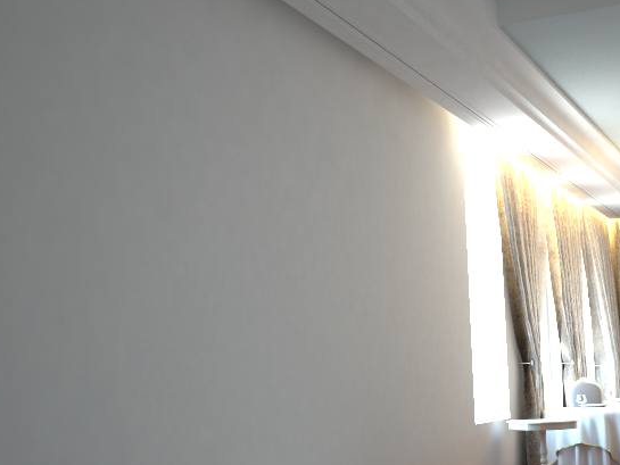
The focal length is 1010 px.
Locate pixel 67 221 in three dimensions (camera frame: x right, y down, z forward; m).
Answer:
(-1.28, -0.06, 5.40)

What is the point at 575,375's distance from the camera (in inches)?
584

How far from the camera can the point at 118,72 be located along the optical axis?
5912 mm

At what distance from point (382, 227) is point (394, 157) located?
2.62ft

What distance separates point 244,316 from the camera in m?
6.91

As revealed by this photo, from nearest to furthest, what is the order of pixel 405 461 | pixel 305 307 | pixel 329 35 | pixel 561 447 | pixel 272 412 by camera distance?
pixel 272 412, pixel 305 307, pixel 329 35, pixel 405 461, pixel 561 447

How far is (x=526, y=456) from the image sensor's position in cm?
1281

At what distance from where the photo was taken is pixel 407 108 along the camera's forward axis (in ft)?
33.1

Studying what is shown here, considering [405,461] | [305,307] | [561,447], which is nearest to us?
[305,307]

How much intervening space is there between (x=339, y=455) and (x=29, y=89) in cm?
412

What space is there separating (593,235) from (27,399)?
13229mm

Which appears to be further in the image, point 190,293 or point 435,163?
point 435,163

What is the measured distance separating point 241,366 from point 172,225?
1174 mm

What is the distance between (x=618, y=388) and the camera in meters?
16.7

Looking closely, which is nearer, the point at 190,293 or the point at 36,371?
the point at 36,371

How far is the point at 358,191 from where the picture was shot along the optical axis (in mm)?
8826

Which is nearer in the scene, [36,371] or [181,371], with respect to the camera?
[36,371]

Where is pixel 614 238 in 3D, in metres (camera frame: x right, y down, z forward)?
(5.58, 0.10, 18.26)

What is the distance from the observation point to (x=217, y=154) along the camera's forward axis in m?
6.80

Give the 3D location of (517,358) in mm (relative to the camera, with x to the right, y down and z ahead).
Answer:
(2655, 1619, 12823)

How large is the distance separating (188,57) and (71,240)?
1728 mm

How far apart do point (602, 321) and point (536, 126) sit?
6656 millimetres

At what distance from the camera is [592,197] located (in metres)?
16.0
